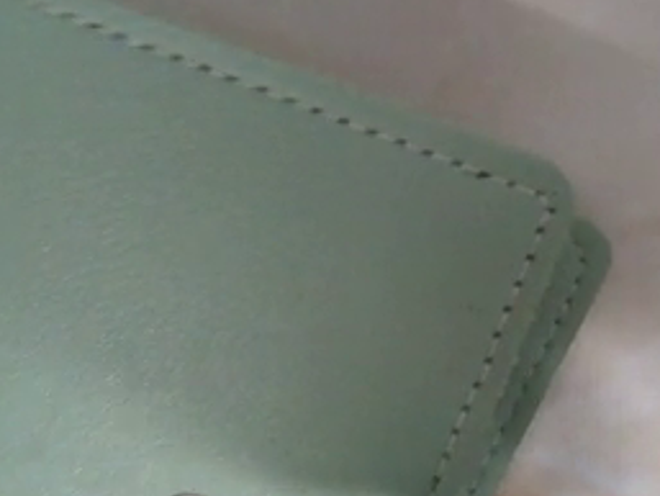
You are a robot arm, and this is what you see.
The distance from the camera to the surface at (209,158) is 4.2 inches.
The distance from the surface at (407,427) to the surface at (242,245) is 1.0 inches.
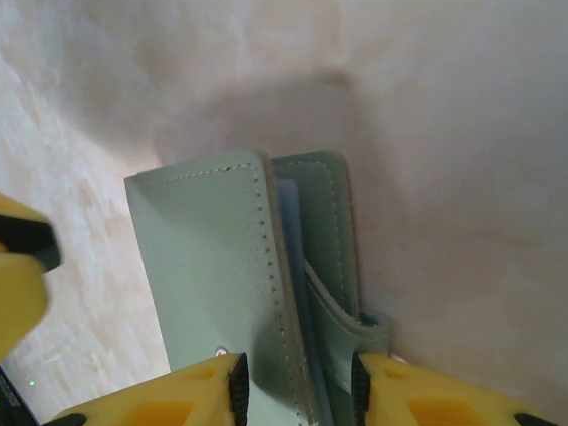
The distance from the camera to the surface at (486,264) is 3.1 inches.
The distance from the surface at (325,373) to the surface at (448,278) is 1.5 inches.
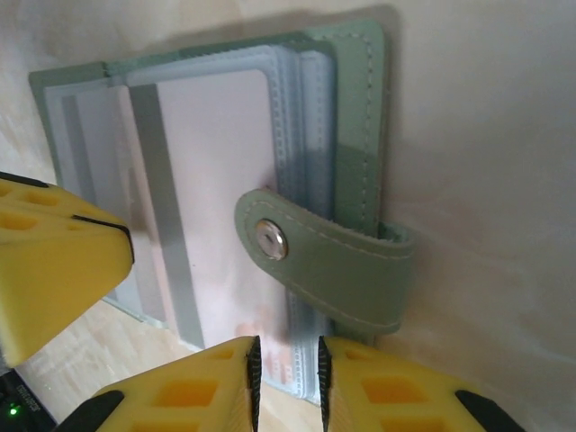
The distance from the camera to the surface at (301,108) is 3.0 inches.
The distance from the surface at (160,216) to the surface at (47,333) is 1.7 inches.
